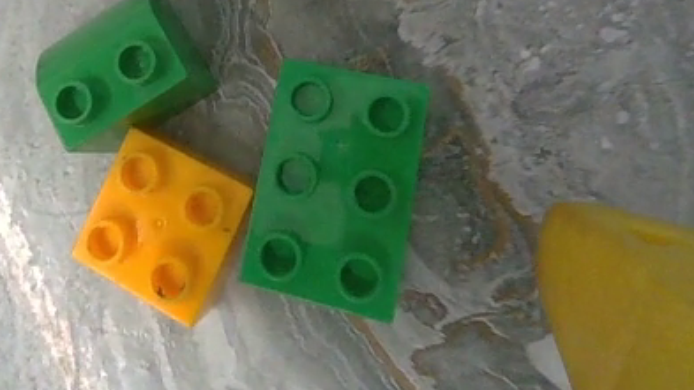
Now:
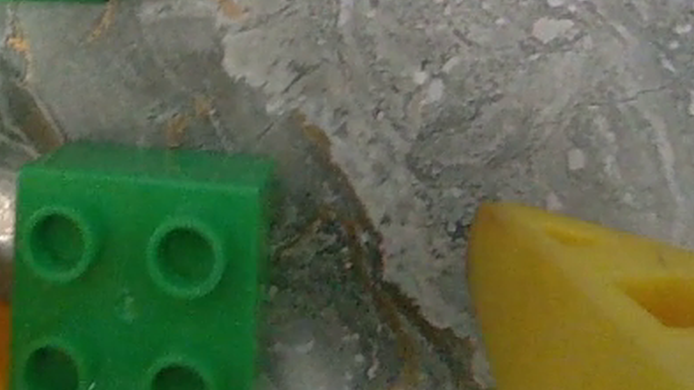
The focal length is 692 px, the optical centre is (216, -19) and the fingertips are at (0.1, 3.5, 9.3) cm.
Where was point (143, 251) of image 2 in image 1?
[361, 108]
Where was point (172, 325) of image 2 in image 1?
[371, 155]
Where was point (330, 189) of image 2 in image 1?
[459, 117]
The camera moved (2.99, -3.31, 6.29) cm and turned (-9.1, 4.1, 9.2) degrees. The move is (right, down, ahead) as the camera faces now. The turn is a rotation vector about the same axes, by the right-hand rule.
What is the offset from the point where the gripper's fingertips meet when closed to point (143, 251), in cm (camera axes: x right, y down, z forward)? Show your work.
Match in image 1: (361, 108)
Lens distortion: small
With the camera's turn undone = (361, 108) rotated by (9.1, -4.1, -9.2) degrees = (318, -24)
Disparity in y = -24 − 251 = -275 px
Pixels from centre = -24 − (-19) = -5 px
Depth = (focal length × move down − pixels from centre × move ahead) ÷ disparity = (692 × (-3.31) − (-5) × 6.29) ÷ (-275) = (-2290.52 − (-31.45)) ÷ (-275) = -2259.07 ÷ (-275) = 8.2 cm
Right of the camera = (x − centre x) × depth ÷ focal length = (143 − 216) × 8.2 ÷ 692 = -0.9 cm
Down from the camera = (y − centre y) × depth ÷ focal length = (251 − (-19)) × 8.2 ÷ 692 = 3.2 cm
From the fingertips = (right, down, depth) − fingertips = (-0.9, 3.2, 8.2) − (0.1, 3.5, 9.3) = (-1.0, -0.3, -1.1) cm
Between the fingers? yes
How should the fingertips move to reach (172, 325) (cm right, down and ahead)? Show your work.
Match in image 1: (371, 155)
Lens distortion: small
With the camera's turn undone = (371, 155) rotated by (9.1, -4.1, -9.2) degrees = (333, 19)
Disparity in y = 19 − 325 = -306 px
Pixels from centre = 19 − (-19) = 38 px
Depth = (focal length × move down − pixels from centre × move ahead) ÷ disparity = (692 × (-3.31) − 38 × 6.29) ÷ (-306) = (-2290.52 − 239.02) ÷ (-306) = -2529.54 ÷ (-306) = 8.3 cm
Right of the camera = (x − centre x) × depth ÷ focal length = (172 − 216) × 8.3 ÷ 692 = -0.5 cm
Down from the camera = (y − centre y) × depth ÷ focal length = (325 − (-19)) × 8.3 ÷ 692 = 4.1 cm
From the fingertips = (right, down, depth) − fingertips = (-0.5, 4.1, 8.3) − (0.1, 3.5, 9.3) = (-0.6, 0.6, -1.0) cm
Between the fingers? yes
